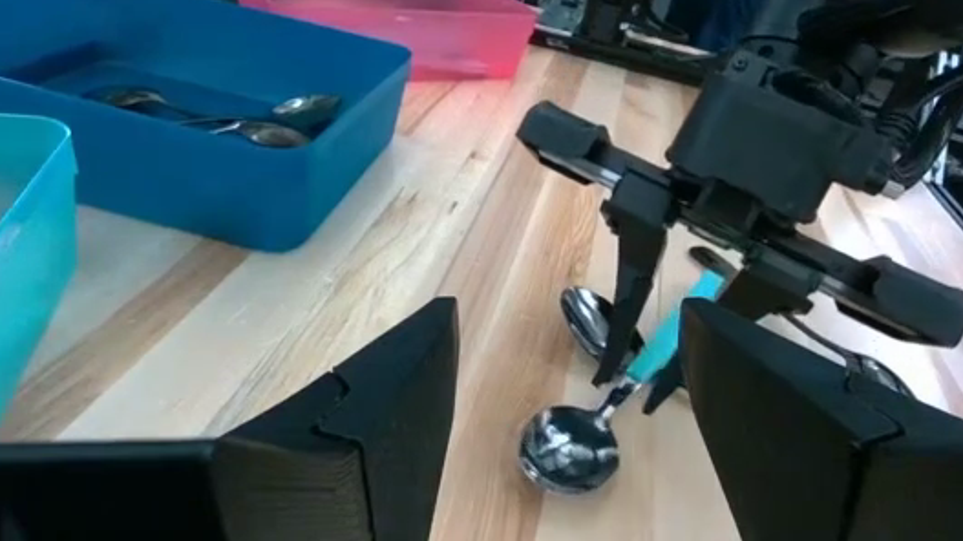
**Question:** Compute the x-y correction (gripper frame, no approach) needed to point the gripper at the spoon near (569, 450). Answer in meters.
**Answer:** Move the gripper 0.010 meters to the right and 0.102 meters down.

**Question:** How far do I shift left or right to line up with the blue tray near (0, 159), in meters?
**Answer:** Looks like 0.232 meters to the left.

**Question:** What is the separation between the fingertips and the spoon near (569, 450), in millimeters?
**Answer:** It measures 132 millimeters.

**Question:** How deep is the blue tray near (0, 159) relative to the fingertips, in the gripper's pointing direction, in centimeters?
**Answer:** Looks like 14.8 centimeters.

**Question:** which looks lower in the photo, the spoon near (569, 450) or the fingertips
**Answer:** The spoon near (569, 450) is lower in the photo.

